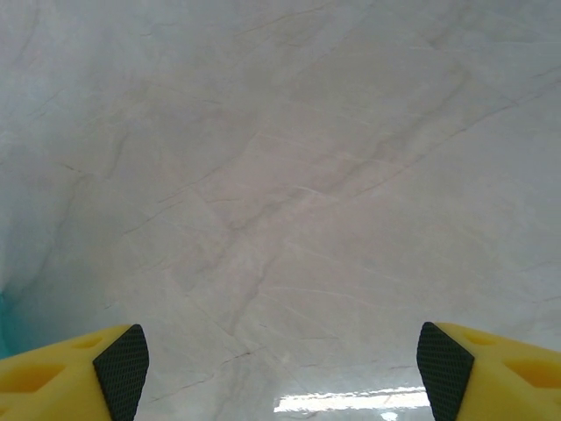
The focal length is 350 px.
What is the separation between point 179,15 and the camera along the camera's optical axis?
0.221 m

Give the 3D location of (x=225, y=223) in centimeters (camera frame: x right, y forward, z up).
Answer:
(-3.3, 22.2, -0.7)

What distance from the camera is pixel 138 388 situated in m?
0.090

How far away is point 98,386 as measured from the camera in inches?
2.83

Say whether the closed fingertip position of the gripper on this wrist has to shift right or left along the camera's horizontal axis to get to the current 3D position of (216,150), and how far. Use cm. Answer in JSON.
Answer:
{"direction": "left", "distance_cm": 4.0}

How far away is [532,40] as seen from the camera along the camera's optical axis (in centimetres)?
15.1

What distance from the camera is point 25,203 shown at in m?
0.301

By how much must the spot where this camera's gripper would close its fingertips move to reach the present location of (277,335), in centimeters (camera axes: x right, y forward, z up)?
(-0.1, 12.2, -4.2)

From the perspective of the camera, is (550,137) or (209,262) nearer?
(550,137)

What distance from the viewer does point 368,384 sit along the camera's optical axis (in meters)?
0.195

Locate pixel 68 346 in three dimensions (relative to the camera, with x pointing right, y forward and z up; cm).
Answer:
(-4.7, 7.7, -3.0)

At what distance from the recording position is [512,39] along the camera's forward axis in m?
0.154

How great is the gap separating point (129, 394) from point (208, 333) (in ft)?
0.510

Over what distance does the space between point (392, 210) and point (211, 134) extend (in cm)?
12.0

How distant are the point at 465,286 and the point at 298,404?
0.124 m

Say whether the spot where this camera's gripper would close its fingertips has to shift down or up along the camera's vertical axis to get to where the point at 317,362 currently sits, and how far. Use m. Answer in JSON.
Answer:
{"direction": "down", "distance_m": 0.056}

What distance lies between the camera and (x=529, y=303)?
161mm

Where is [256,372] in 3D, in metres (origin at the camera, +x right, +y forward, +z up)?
(-0.013, 0.224, -0.105)

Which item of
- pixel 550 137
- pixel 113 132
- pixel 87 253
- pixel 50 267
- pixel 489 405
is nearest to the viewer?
pixel 489 405

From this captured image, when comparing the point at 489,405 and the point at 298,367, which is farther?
the point at 298,367

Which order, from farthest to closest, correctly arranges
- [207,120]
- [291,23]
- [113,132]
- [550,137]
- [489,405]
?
1. [113,132]
2. [207,120]
3. [291,23]
4. [550,137]
5. [489,405]

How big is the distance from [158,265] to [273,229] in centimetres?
9.6

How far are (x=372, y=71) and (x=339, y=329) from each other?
0.470 feet

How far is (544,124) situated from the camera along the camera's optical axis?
15.2 centimetres

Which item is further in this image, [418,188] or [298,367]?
[298,367]

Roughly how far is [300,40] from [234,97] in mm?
51

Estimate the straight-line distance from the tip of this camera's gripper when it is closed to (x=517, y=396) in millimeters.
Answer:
53
